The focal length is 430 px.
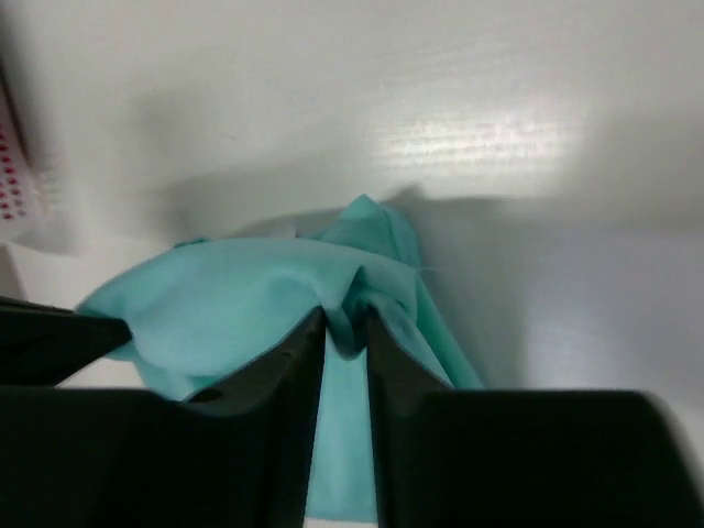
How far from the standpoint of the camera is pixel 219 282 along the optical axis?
20.5 cm

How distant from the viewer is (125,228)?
0.357 m

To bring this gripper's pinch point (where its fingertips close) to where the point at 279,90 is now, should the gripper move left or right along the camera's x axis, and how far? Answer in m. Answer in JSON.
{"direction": "left", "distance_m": 0.037}

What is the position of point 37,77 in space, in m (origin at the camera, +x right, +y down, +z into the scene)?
(-0.275, -0.156, 0.362)

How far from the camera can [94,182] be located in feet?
1.197

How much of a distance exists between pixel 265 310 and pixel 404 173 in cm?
8.8

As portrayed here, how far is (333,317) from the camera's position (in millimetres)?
143

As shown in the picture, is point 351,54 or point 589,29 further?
point 351,54

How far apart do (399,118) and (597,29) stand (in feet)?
0.262

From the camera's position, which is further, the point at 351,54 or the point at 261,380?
the point at 351,54

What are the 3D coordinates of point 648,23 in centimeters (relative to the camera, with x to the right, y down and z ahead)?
(9.0, -7.4, 13.4)

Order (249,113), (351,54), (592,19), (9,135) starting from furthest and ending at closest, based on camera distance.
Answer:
(9,135)
(249,113)
(351,54)
(592,19)

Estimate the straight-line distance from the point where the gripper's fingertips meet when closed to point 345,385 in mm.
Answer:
85

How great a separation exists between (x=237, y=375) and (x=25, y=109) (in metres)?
0.449

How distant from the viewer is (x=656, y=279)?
0.154 m

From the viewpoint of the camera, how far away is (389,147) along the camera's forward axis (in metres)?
0.198

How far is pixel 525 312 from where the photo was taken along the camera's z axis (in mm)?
186

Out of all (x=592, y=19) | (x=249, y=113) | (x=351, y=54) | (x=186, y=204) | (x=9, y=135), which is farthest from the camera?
(x=9, y=135)

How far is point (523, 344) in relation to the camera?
0.191 metres

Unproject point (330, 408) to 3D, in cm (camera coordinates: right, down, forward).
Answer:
(-1.7, 7.8, 22.8)

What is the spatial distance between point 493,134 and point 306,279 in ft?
0.306

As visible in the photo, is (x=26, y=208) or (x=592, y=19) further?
(x=26, y=208)

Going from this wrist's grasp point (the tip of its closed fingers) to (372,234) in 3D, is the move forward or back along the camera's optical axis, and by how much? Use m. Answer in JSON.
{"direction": "forward", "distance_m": 0.039}

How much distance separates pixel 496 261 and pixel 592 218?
41mm

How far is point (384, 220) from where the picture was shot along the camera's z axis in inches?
7.46

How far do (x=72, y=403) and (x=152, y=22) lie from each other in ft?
0.970

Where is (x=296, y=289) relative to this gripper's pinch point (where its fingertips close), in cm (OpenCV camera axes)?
(-2.1, -0.7, 2.7)
